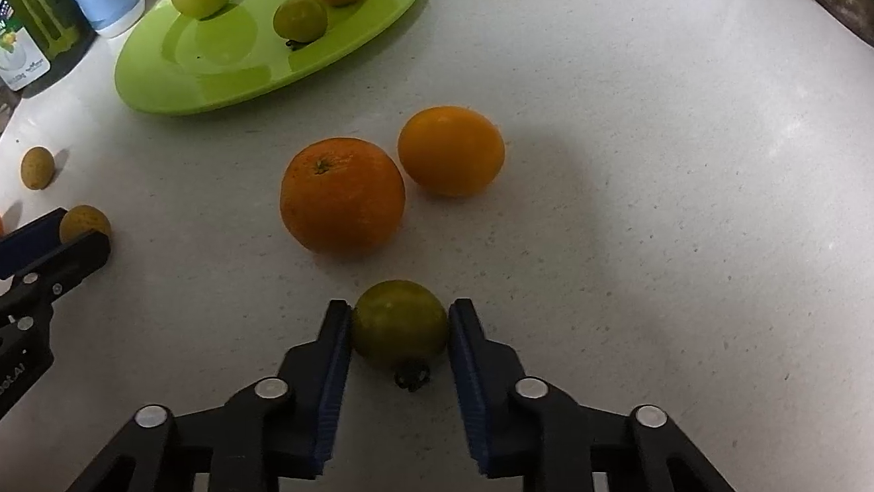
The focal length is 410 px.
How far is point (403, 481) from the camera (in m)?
0.104
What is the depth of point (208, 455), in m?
0.063
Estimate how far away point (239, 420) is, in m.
0.065
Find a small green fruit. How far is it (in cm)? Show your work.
Location: (401, 319)
Opposite edges: (360, 296), (437, 356)
Apparent size = √((437 − 360)² + (356 − 296)²) = 98 px
Physical size ≈ 2.8 cm
Distance = focal length × physical size / apparent size = 410 × 2.8 / 98 = 11.7 cm
